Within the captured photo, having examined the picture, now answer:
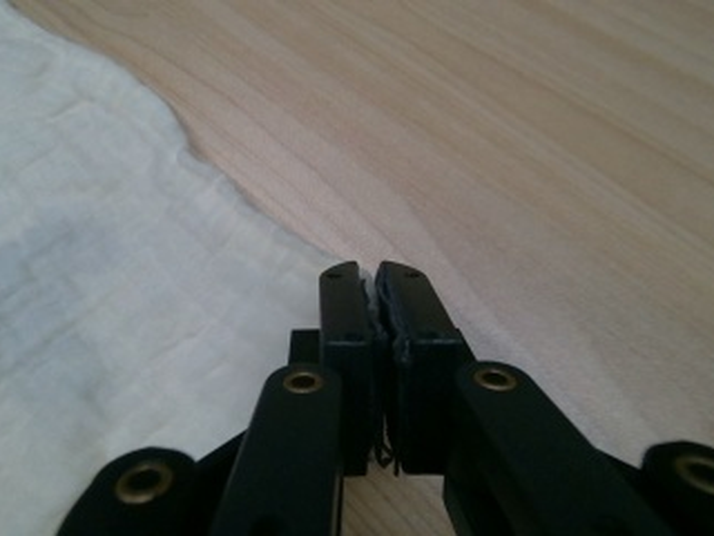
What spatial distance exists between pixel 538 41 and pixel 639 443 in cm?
13.5

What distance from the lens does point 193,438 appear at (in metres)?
0.117

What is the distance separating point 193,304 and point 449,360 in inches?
3.22

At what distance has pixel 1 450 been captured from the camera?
11.4 centimetres

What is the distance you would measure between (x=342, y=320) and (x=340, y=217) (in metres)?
0.066

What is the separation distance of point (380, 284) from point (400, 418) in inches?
1.18

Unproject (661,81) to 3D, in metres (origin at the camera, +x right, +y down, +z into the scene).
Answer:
(0.102, -0.063, 0.169)

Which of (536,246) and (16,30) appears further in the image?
(16,30)

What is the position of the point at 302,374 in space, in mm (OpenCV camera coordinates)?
(-8, 16, 72)

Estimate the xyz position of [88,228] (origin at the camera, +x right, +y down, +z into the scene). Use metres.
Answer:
(-0.081, -0.012, 0.140)

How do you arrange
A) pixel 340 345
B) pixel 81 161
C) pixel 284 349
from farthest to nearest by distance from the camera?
pixel 81 161 > pixel 284 349 > pixel 340 345

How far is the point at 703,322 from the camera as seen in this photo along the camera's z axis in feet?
0.435

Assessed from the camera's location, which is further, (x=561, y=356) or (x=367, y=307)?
(x=561, y=356)

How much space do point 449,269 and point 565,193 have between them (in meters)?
0.044

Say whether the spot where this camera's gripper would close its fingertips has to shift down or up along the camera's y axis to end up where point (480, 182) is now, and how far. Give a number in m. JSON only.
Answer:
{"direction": "up", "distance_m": 0.035}

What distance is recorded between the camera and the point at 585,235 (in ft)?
0.468

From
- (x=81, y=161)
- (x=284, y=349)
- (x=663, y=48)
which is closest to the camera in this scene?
(x=284, y=349)

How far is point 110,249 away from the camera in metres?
0.138

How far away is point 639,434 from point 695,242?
0.060m

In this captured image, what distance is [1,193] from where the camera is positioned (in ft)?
0.475

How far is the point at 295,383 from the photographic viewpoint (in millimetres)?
71

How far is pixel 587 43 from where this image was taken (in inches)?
6.91

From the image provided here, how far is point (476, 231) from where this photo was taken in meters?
0.143

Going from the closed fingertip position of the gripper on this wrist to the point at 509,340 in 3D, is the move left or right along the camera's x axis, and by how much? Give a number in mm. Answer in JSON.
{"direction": "right", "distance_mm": 38}

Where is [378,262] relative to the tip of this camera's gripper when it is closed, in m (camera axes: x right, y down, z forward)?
(0.004, -0.010, 0.025)

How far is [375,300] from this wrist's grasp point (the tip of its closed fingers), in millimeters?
10

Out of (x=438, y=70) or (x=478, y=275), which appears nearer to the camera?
(x=478, y=275)
